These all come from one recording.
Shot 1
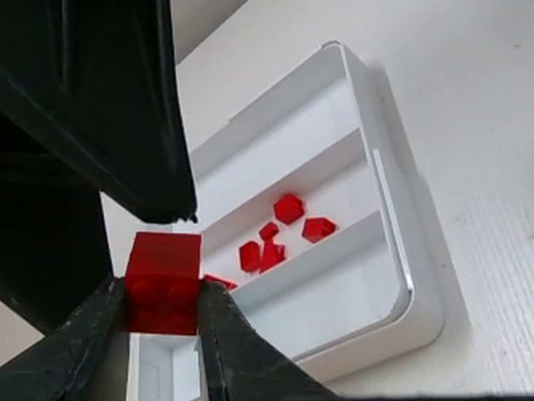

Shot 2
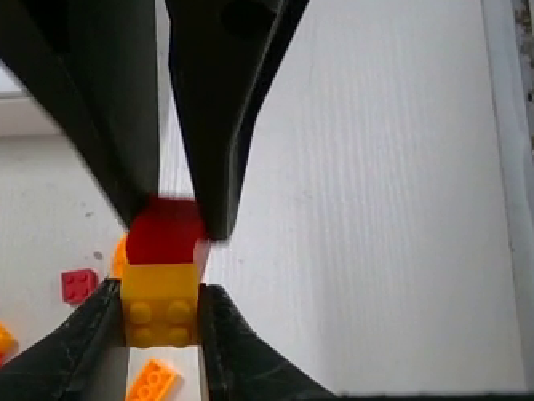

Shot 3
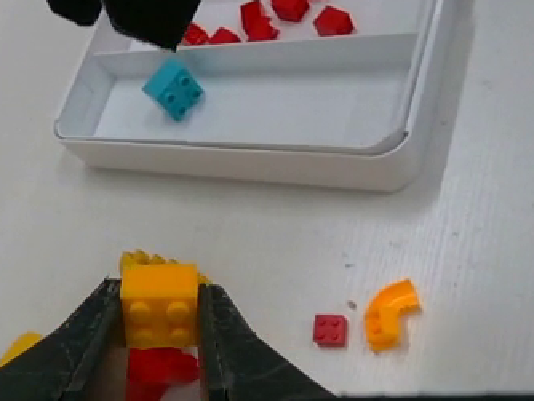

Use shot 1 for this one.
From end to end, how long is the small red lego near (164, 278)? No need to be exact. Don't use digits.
Two centimetres
